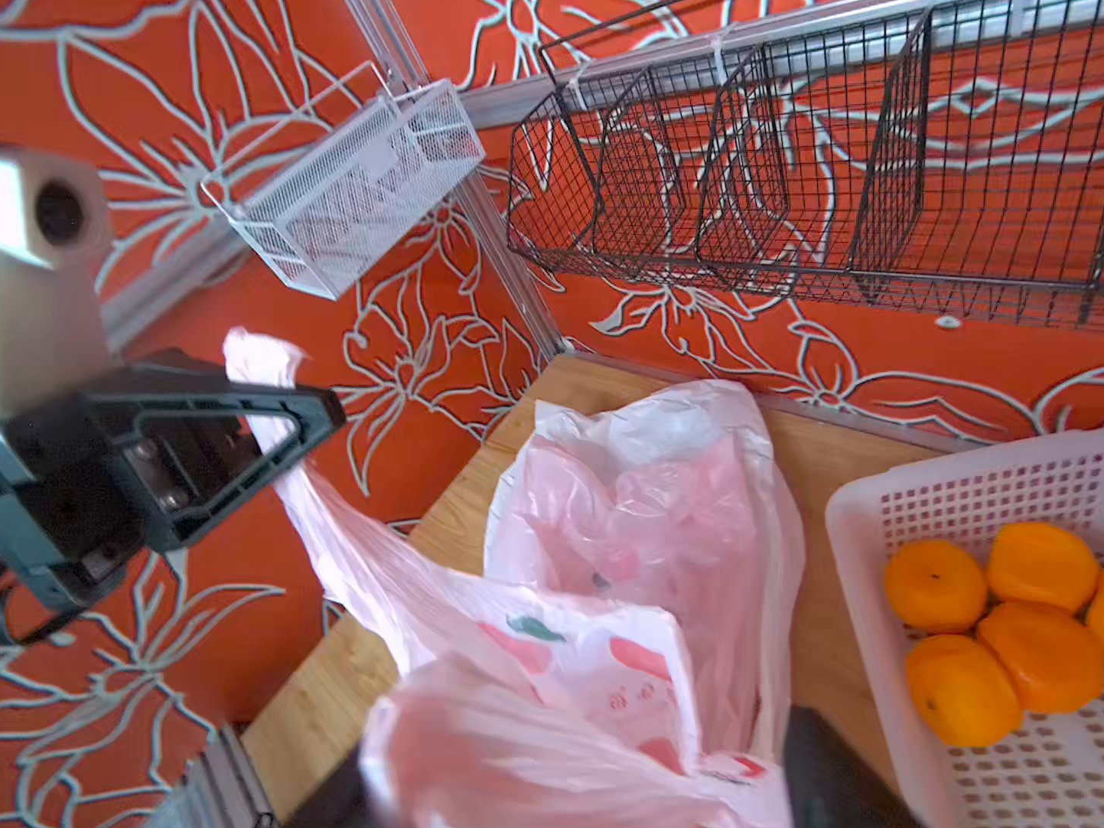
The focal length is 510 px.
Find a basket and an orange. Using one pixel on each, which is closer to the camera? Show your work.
Basket: pixel (337, 207), depth ~ 51.6 cm
Orange: pixel (1052, 656), depth ~ 37.1 cm
Compare the depths: 37.1 < 51.6
Closer to the camera: orange
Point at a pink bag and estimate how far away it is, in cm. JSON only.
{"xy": [618, 529], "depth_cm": 60.8}
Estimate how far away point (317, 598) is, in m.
0.771
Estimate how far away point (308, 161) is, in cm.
60.4
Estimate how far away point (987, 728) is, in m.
0.360
